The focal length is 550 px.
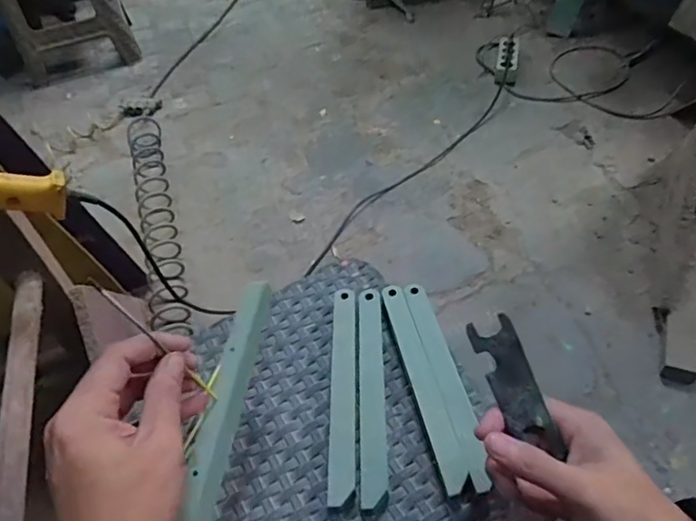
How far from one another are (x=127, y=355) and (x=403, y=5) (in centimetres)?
202.1

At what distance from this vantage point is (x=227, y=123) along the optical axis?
1.671 m

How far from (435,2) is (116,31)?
3.643 feet

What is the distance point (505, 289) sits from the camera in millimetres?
1139

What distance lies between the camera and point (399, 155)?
1451 millimetres

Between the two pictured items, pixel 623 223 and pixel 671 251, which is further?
pixel 623 223

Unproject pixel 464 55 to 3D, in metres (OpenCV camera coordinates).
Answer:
(0.379, -0.664, 1.804)

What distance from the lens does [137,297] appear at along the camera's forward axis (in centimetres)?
116.9

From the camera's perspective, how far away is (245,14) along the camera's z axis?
2.163 meters

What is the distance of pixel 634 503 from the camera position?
11.58 inches

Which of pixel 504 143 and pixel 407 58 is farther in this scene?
pixel 407 58

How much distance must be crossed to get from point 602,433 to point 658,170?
119.6 centimetres

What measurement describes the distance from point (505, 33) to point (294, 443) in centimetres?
168.6

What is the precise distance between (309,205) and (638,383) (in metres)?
0.833

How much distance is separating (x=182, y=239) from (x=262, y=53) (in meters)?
0.938

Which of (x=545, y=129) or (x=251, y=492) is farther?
(x=545, y=129)

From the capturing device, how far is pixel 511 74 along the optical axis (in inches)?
65.11

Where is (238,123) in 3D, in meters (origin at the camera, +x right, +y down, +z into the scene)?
(-0.324, -0.406, 1.667)

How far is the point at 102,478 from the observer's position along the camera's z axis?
261mm

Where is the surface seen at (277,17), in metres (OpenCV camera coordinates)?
(-0.263, -0.912, 2.113)

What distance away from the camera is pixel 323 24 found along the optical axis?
2.048m

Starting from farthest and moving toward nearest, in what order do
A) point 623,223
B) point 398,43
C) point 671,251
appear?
point 398,43
point 623,223
point 671,251

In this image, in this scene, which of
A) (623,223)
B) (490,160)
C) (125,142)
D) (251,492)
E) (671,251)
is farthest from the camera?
(125,142)
